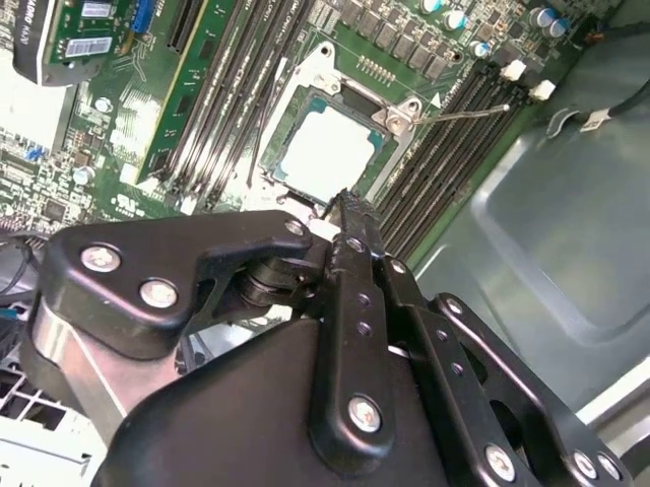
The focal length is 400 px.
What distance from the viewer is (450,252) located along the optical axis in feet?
0.81

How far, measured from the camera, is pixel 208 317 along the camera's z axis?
9.8 centimetres

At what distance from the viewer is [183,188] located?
23.3 cm

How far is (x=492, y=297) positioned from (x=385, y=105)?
11.4cm

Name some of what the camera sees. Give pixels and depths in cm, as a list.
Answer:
- cpu (327, 152): 22.5 cm

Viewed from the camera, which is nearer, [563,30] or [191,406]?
[191,406]

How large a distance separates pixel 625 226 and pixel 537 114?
0.10m

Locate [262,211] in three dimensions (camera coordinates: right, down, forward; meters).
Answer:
(-0.017, -0.008, 0.113)

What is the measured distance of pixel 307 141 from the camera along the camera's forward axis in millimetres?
222

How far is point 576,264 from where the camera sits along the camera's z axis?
0.16 m

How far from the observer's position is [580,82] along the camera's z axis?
206mm

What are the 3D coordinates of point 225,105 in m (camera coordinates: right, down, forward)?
(-0.052, -0.074, 0.217)

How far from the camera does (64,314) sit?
65mm

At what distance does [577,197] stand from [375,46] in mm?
122

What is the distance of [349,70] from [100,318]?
188 millimetres

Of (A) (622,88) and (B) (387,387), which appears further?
(A) (622,88)

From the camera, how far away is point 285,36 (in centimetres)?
20.3

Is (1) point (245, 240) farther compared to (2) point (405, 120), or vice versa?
(2) point (405, 120)
